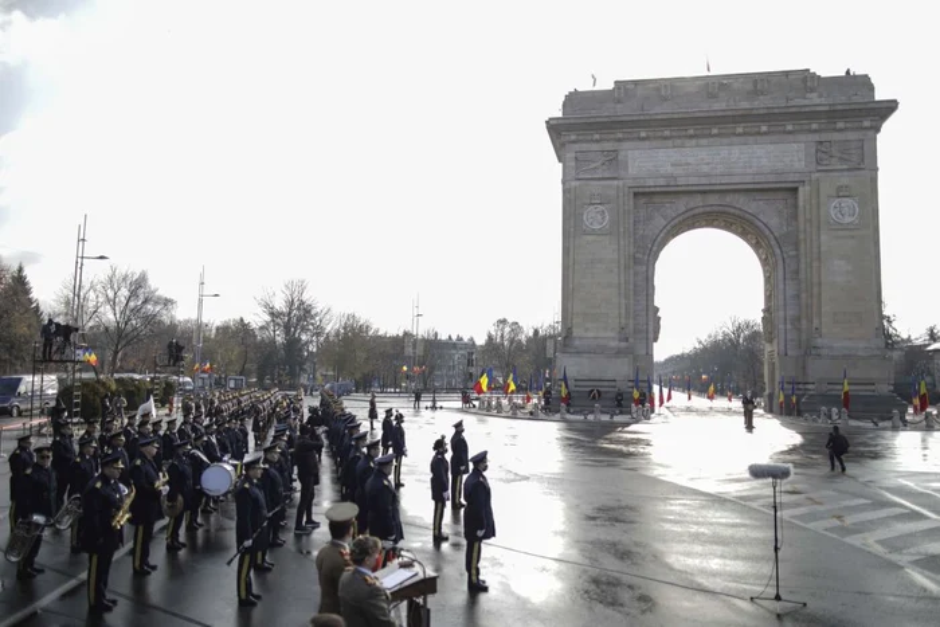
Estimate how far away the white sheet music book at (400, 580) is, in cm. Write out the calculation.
Endpoints: (382, 586), (416, 568)
Actual size ≈ 28.4 cm
Size in pixels = √((416 - 382)² + (586 - 568)²) = 38 px
Focal length ≈ 690 px
Distance from the camera = focal length · actual size / size in pixels = 690 · 28.4 / 38 = 515.7 cm
